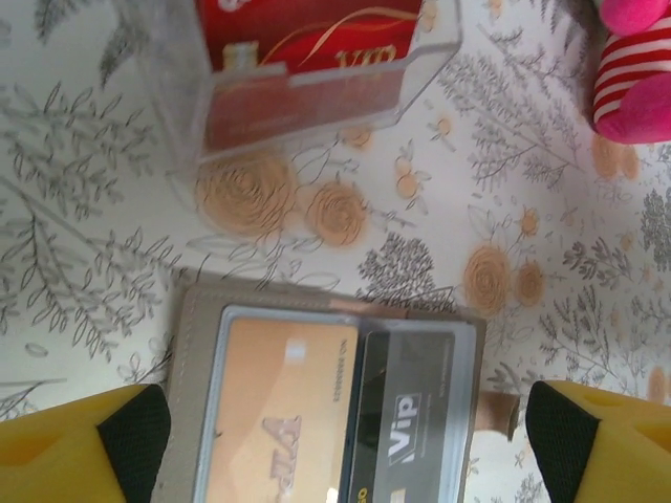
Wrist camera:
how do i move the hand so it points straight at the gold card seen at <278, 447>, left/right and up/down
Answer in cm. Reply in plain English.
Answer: Correction is 2.5cm to the left and 6.0cm down.
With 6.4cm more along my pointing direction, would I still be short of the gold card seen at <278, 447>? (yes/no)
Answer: No.
